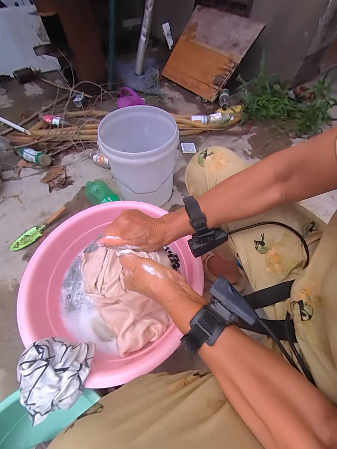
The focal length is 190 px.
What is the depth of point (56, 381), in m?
0.344
